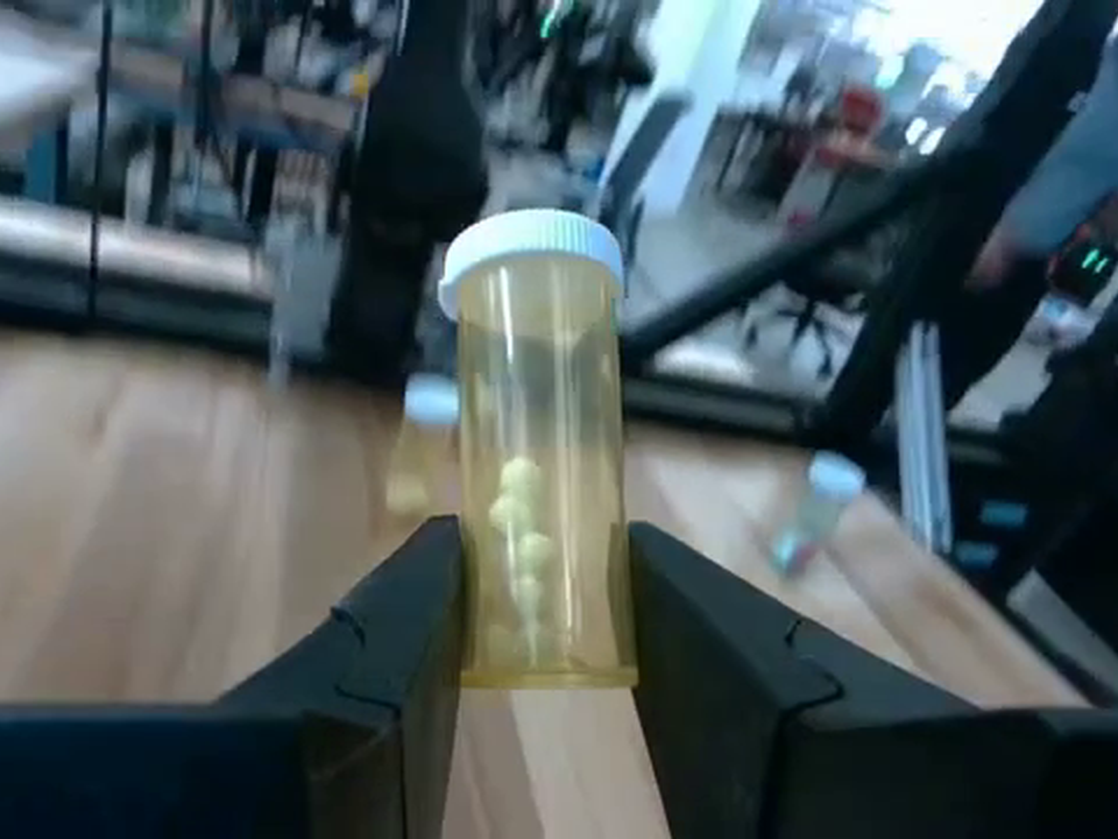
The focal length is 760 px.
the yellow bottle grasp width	1 in.
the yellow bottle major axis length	3 in.
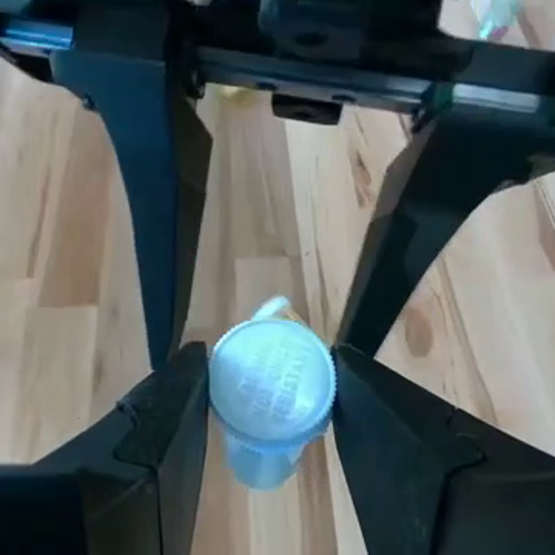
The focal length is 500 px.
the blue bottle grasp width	1 in.
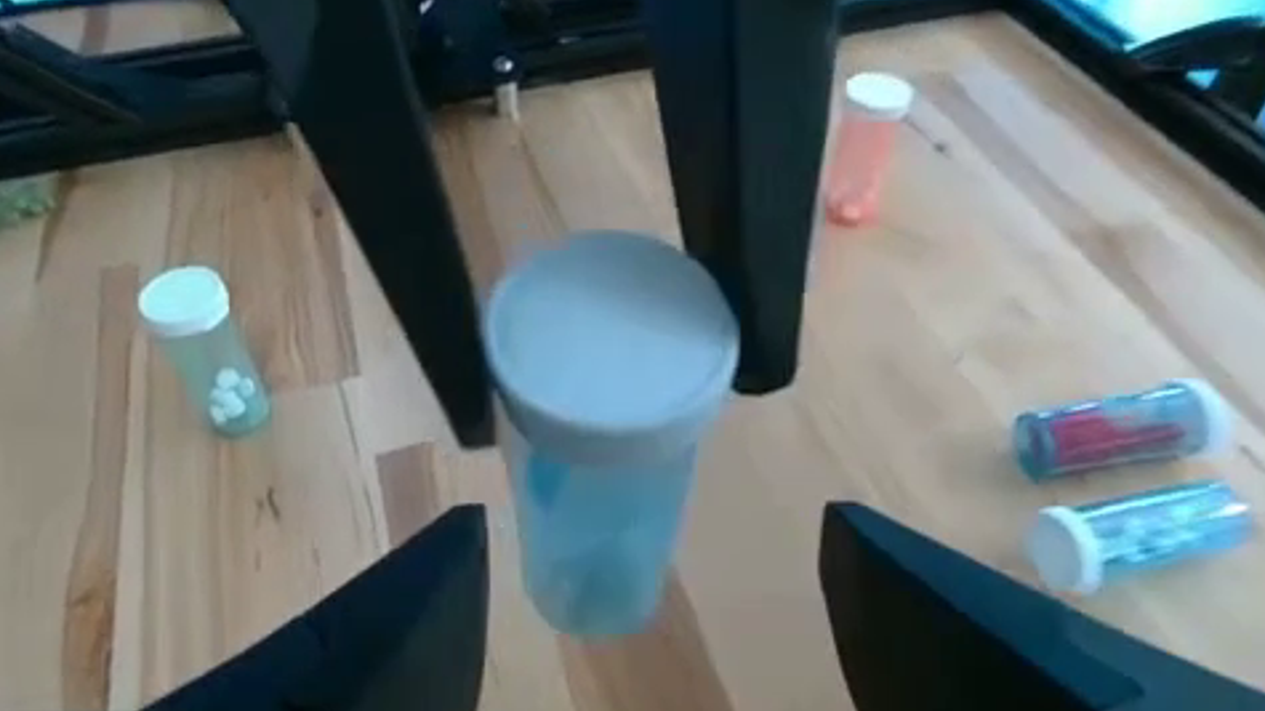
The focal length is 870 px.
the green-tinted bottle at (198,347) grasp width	1 in.
